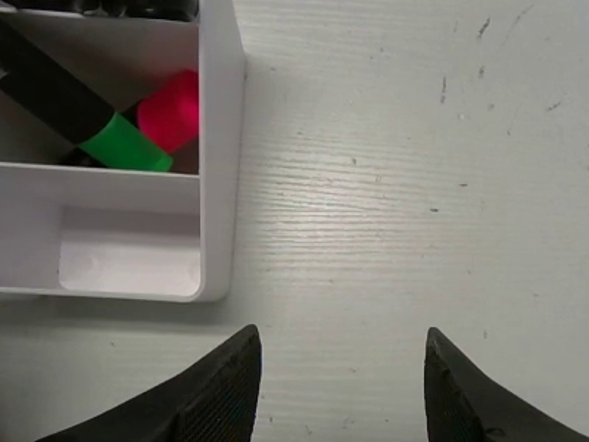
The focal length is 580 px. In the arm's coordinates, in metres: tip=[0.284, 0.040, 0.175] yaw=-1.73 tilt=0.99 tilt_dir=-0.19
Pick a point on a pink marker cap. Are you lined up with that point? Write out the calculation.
Pink marker cap: pixel (167, 117)
Spot straight below the gripper: (337, 337)
Error right in the picture ≈ -0.074 m
Error up in the picture ≈ 0.093 m
Picture right, in the arm's axes = (cos(yaw), sin(yaw)) = (cos(-1.73), sin(-1.73)) = (-0.159, -0.987)
Picture up, in the arm's axes = (-sin(yaw), cos(yaw)) = (0.987, -0.159)
Move = error right · picture right + error up · picture up = -0.074 · (-0.159, -0.987) + 0.093 · (0.987, -0.159) = (0.104, 0.058) m
New position = tip + move = (0.284, 0.040) + (0.104, 0.058) = (0.388, 0.098) m
Distance to move = √(0.104² + 0.058²) = 0.119 m
Lined up (within 0.02 m)? 0.119 ≥ 0.02, so no
